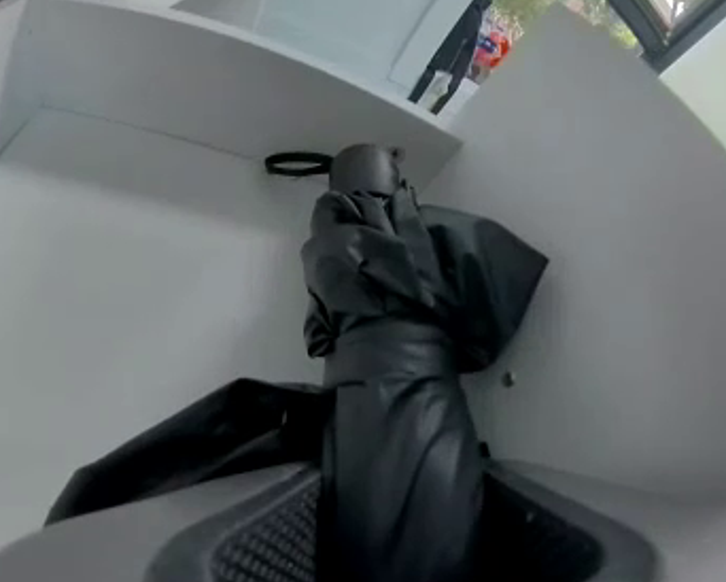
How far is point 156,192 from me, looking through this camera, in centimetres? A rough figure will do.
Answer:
17 centimetres
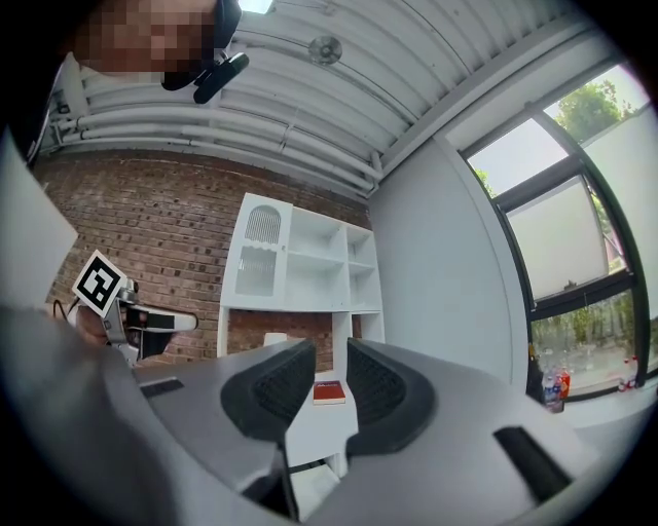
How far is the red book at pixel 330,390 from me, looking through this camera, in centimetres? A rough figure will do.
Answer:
75 centimetres
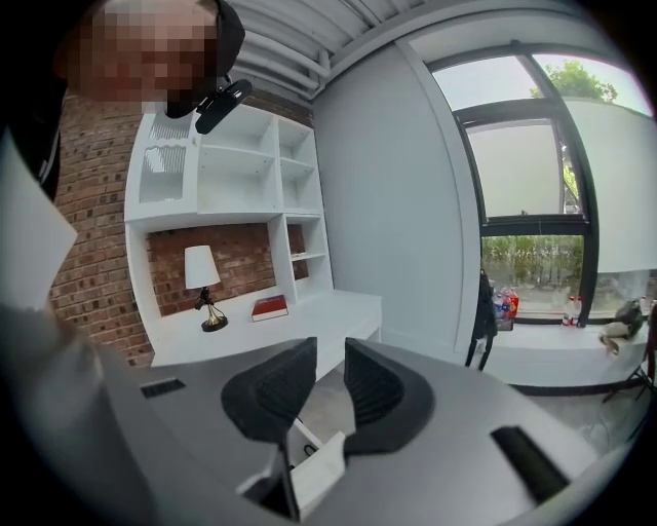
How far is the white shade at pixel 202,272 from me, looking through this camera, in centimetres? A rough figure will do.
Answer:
54 centimetres
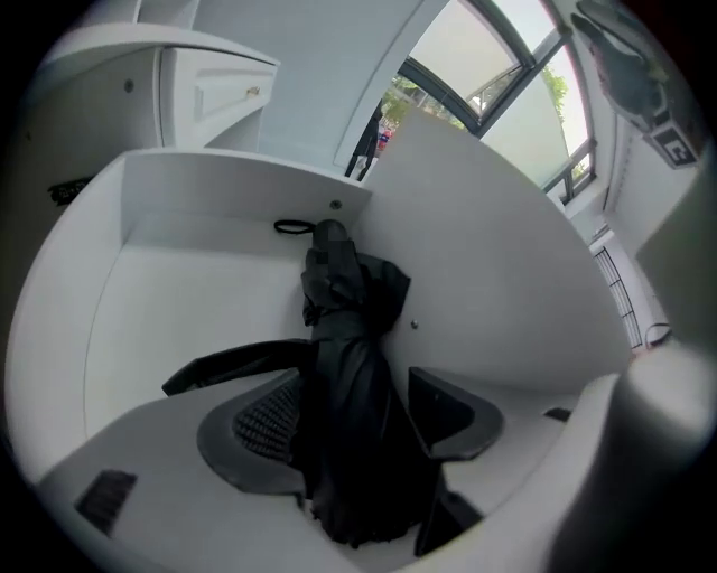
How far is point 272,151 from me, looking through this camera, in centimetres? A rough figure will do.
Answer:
76 centimetres
